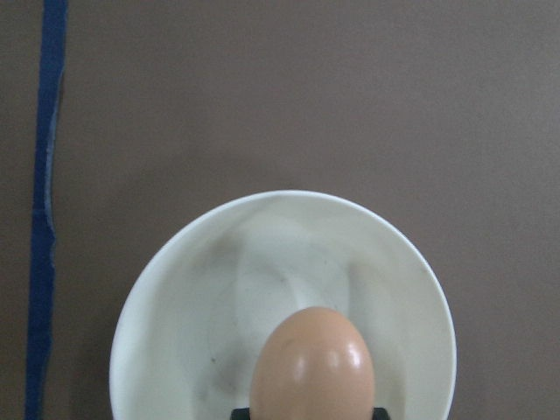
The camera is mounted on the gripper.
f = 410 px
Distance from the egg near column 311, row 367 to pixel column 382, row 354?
51 mm

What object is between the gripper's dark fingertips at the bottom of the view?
A brown egg

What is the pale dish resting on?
A brown surface

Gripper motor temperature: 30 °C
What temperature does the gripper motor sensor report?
The gripper motor temperature is 30 °C.

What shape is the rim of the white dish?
Round

